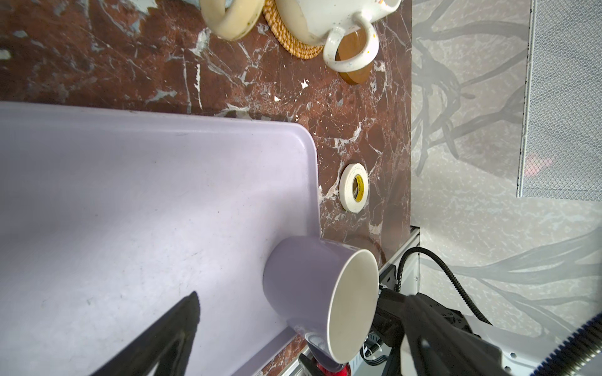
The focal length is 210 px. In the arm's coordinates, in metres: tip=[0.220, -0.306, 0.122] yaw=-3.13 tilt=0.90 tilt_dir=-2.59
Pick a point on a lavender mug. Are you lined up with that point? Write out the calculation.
Lavender mug: at (299, 280)
Spot straight below the gripper: (196, 251)
Offset right in the image ~ 0.064 m
Offset up in the image ~ -0.028 m
Image right, in the arm's axes = (cos(yaw), sin(yaw)) = (cos(-3.13), sin(-3.13)) = (-1.000, -0.012)
Image up, in the arm's axes = (-sin(yaw), cos(yaw)) = (0.012, -1.000)
Move = offset right * image right + offset up * image up = 0.064 * (-1.000, -0.012) + (-0.028) * (0.012, -1.000) = (-0.064, 0.027) m
New position = tip + move = (0.220, -0.306) + (-0.064, 0.027) = (0.156, -0.279) m
Distance to move = sqrt((-0.064)**2 + 0.027**2) = 0.069 m
Lined up (within 0.02 m)? 0.069 >= 0.02, so no
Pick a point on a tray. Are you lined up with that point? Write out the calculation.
Tray: at (130, 195)
Spot straight below the gripper: (196, 251)
Offset right in the image ~ -0.039 m
Offset up in the image ~ 0.044 m
Image right, in the arm's axes = (cos(yaw), sin(yaw)) = (cos(-3.13), sin(-3.13)) = (-1.000, -0.012)
Image up, in the arm's axes = (-sin(yaw), cos(yaw)) = (0.012, -1.000)
Move = offset right * image right + offset up * image up = -0.039 * (-1.000, -0.012) + 0.044 * (0.012, -1.000) = (0.040, -0.044) m
New position = tip + move = (0.220, -0.306) + (0.040, -0.044) = (0.260, -0.350) m
Distance to move = sqrt(0.040**2 + (-0.044)**2) = 0.059 m
Lined up (within 0.02 m)? 0.059 >= 0.02, so no
